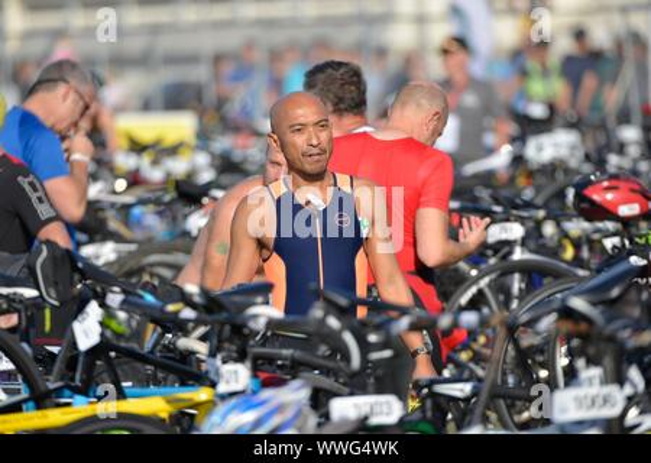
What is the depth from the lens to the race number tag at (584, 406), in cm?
1233.2
